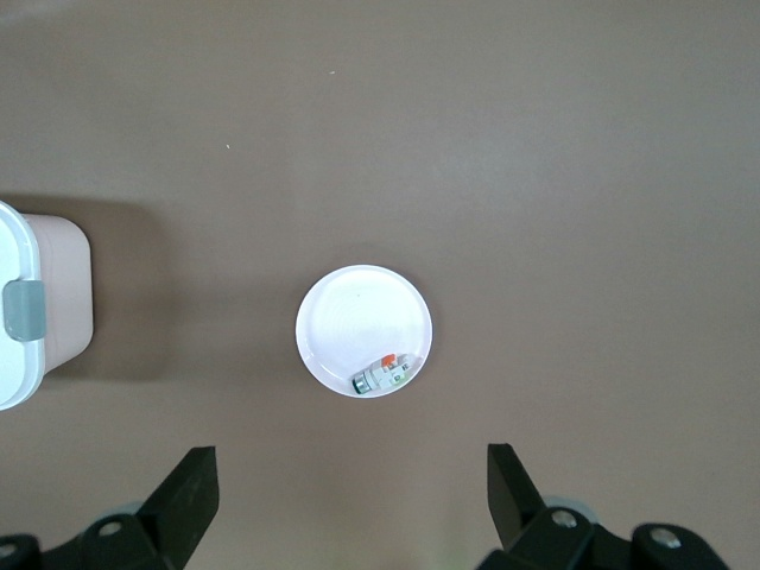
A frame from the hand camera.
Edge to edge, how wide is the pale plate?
185 millimetres
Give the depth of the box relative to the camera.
490 millimetres
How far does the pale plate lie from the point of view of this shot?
629 millimetres
